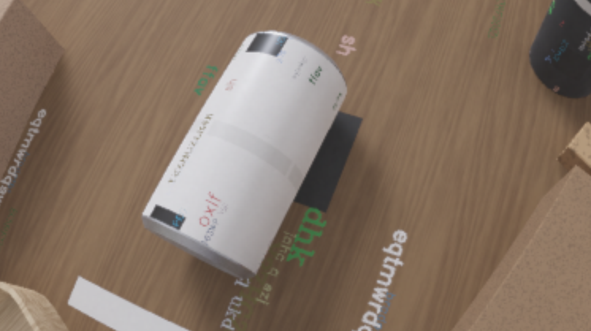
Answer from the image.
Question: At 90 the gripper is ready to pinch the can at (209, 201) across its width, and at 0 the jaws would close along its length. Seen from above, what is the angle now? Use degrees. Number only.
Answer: 63

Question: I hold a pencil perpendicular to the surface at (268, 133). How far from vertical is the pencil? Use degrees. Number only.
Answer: 30

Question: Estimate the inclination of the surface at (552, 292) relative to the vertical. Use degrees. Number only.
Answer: 90

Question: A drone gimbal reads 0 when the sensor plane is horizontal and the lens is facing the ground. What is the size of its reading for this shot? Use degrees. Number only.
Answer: 24

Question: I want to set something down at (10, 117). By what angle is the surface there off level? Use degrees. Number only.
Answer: 90

